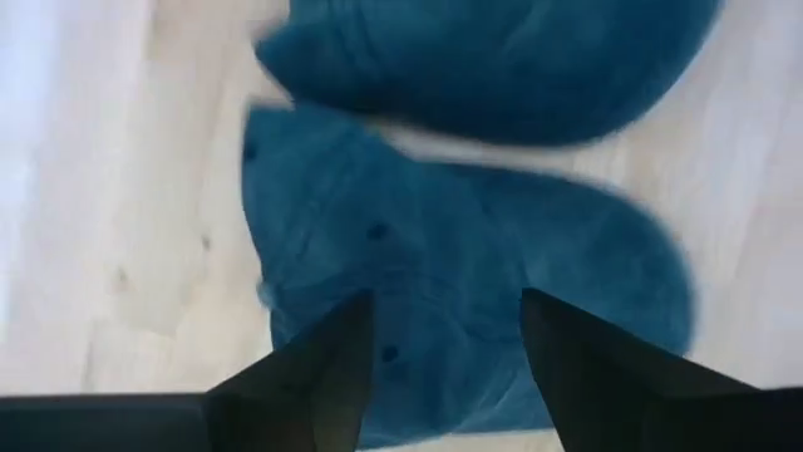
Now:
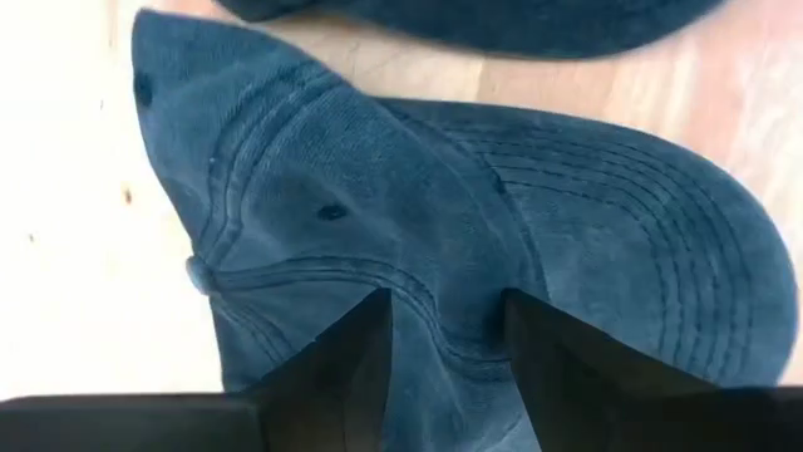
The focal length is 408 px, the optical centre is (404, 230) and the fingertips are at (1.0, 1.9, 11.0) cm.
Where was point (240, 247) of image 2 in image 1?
[303, 266]
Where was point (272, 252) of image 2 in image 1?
[328, 268]
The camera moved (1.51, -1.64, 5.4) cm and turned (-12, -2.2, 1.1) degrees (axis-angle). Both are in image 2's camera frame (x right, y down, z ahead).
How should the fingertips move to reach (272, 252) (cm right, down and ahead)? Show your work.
Match in image 1: (328, 268)
Lens distortion: small
Corrected for the turn = (328, 268) rotated by (12, 2.2, -1.1) degrees = (344, 184)
Disparity in x = 344 - 272 = 72 px
Pixels from centre = 344 - 404 = -60 px
Depth = (focal length × move right - pixels from centre × move ahead) / disparity = (408 × 1.51 - (-60) × 5.4) / 72 = (616.08 - (-324)) / 72 = 940.08 / 72 = 13.1 cm
Right of the camera = (x - centre x) × depth / focal length = (272 - 404) × 13.1 / 408 = -4.2 cm
Down from the camera = (y - centre y) × depth / focal length = (252 - 230) × 13.1 / 408 = 0.7 cm
Offset = (right, down, depth) - fingertips = (-4.2, 0.7, 13.1) - (1.0, 1.9, 11.0) = (-5.2, -1.2, 2.1) cm
Between the fingers? no
